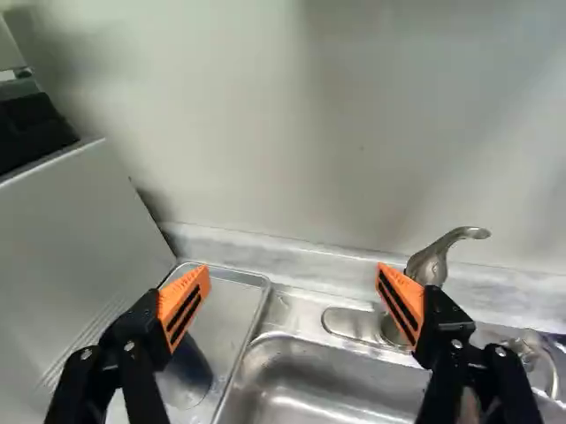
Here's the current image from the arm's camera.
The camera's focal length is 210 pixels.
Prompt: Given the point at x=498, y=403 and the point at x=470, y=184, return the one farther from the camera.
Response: the point at x=470, y=184

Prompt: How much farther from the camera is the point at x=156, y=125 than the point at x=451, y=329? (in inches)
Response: 10.2 in

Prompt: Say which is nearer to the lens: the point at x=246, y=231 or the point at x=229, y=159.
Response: the point at x=229, y=159

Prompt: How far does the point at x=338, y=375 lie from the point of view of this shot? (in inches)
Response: 16.6 in

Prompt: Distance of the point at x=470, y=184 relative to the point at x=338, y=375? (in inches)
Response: 16.4 in

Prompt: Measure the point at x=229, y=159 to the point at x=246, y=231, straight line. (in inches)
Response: 6.7 in

